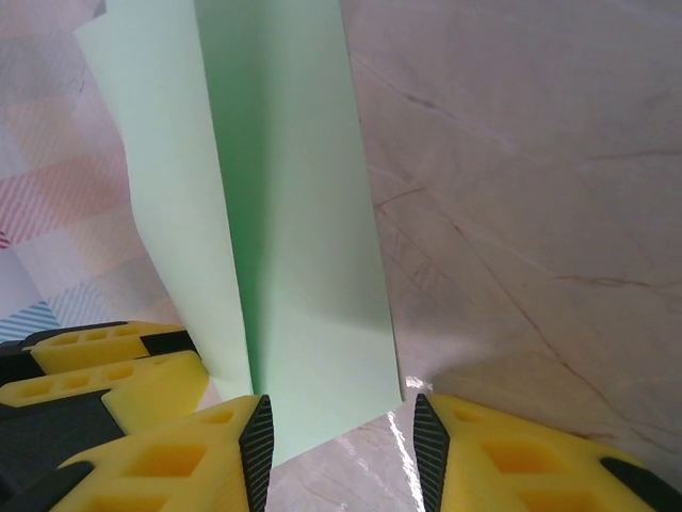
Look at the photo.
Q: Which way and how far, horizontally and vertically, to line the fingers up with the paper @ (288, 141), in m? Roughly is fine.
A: Just 0.01m to the left and 0.06m up.
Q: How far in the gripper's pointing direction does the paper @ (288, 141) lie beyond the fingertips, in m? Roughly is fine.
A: Roughly 0.02m ahead of the tips.
